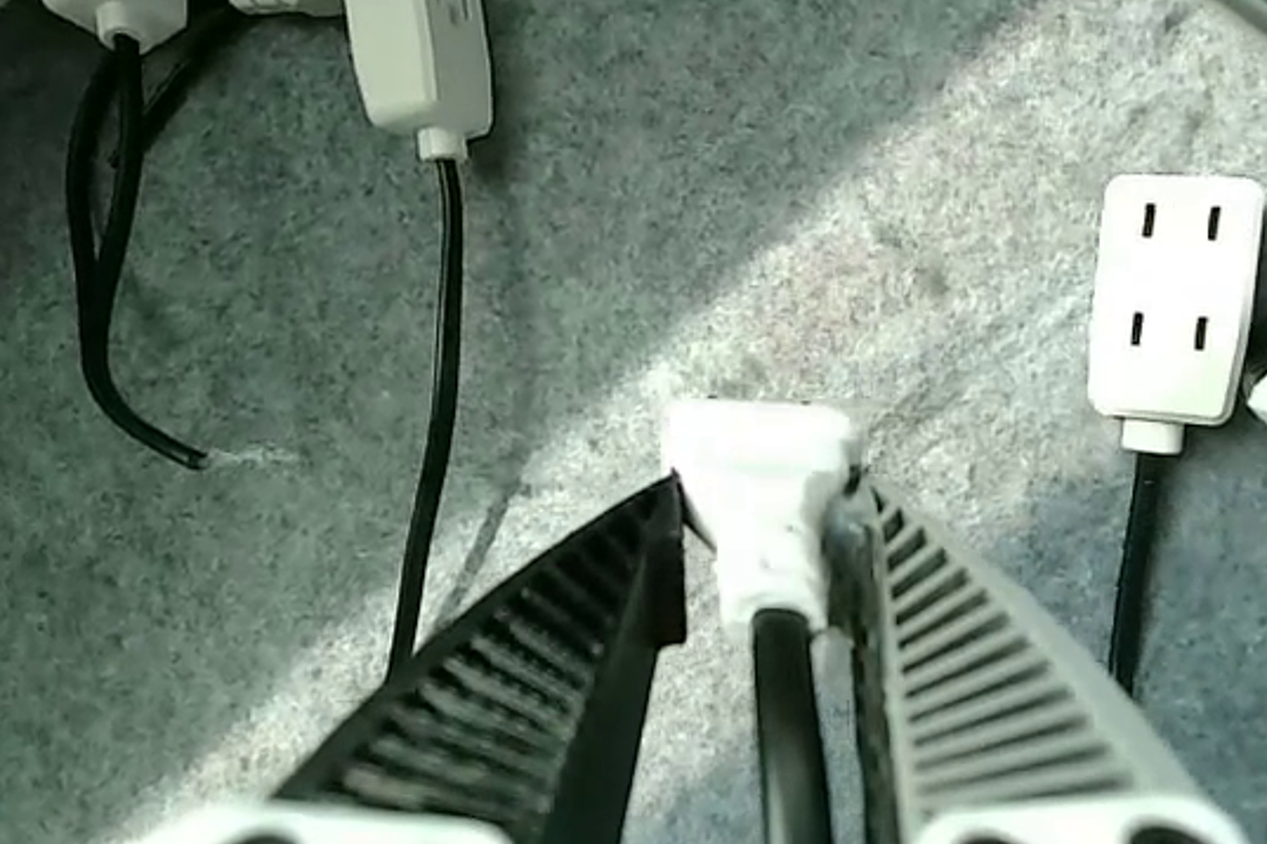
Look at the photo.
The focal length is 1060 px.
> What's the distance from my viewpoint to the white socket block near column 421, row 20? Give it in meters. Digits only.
0.232
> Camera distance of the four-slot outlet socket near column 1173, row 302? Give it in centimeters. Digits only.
22.2
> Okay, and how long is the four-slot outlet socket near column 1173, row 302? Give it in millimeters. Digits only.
52
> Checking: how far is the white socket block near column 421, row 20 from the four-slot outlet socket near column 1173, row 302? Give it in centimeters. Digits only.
17.1
